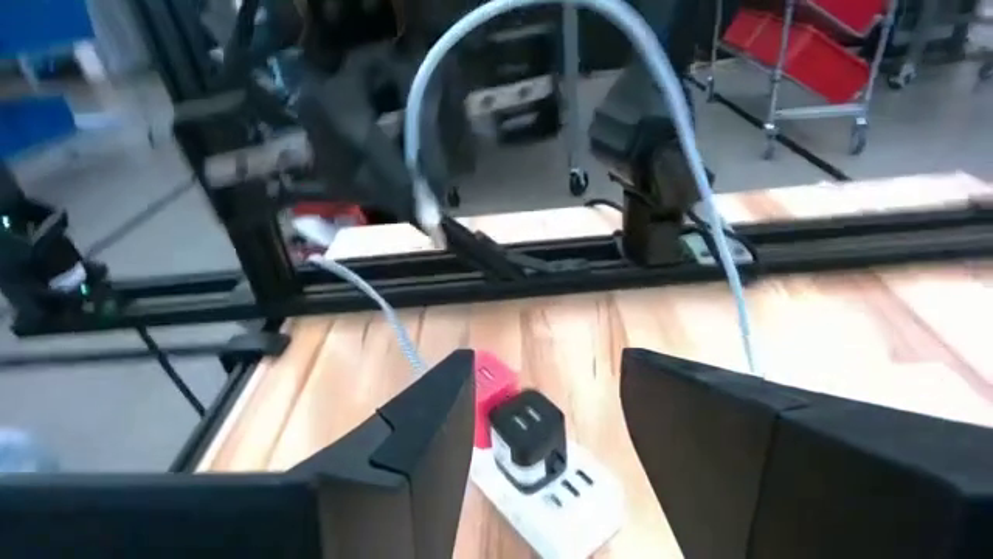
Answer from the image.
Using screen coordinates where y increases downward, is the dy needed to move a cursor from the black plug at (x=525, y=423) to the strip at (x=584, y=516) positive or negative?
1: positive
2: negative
1
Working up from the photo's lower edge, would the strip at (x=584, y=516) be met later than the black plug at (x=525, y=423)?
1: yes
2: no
2
